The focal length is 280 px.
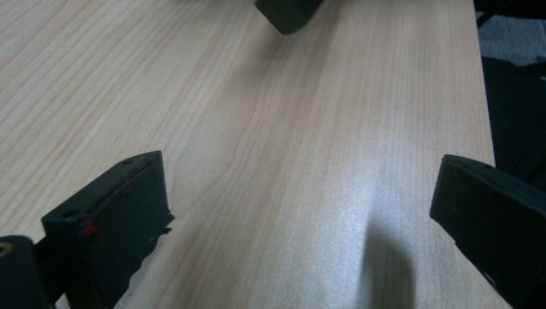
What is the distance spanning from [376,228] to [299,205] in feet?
0.10

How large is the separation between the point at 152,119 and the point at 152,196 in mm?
68

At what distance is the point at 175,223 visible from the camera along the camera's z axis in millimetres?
105

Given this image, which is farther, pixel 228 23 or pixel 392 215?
pixel 228 23

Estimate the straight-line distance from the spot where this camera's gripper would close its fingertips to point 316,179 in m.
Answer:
0.01

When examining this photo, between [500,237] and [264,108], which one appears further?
[264,108]

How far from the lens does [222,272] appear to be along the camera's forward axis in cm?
9.7

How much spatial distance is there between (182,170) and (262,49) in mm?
85

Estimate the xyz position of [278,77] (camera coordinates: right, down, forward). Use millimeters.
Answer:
(4, -40, 148)

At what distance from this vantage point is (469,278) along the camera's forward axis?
0.10 m

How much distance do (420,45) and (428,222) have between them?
0.11 m

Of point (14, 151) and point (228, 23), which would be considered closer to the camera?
point (14, 151)

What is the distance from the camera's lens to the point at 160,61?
14.9 centimetres

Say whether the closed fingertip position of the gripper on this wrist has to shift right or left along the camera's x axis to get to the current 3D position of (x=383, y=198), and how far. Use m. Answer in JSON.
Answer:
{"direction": "right", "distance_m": 0.035}

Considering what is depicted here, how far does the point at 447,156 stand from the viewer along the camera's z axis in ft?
0.28

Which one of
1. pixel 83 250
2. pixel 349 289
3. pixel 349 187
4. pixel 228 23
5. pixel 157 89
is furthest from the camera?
pixel 228 23

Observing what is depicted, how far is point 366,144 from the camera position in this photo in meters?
0.13

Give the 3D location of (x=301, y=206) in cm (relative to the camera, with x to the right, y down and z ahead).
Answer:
(1.2, 2.1, 11.1)

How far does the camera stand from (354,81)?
0.15 metres

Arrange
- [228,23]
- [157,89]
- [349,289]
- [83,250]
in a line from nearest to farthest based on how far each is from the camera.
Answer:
[83,250], [349,289], [157,89], [228,23]

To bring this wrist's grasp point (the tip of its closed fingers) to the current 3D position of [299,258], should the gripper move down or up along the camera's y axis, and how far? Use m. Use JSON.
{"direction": "down", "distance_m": 0.031}

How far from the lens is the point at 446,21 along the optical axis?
18.4cm

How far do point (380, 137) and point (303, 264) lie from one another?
7.0 cm

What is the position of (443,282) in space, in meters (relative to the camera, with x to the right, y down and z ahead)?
(0.061, 0.046, 0.099)

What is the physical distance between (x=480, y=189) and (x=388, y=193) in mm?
45

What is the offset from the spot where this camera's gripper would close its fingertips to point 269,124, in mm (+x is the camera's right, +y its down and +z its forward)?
(-12, -21, 19)

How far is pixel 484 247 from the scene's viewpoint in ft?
0.24
